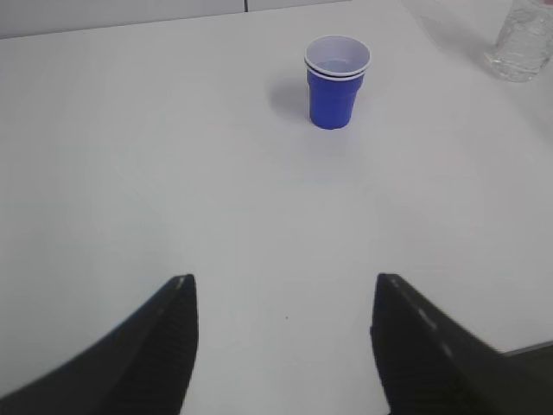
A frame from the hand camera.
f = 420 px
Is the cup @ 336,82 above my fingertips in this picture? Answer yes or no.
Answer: Yes
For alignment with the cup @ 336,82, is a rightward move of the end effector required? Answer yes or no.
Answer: Yes
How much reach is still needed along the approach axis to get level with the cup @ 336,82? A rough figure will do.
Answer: About 35 cm
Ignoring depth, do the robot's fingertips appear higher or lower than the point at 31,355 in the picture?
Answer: Higher
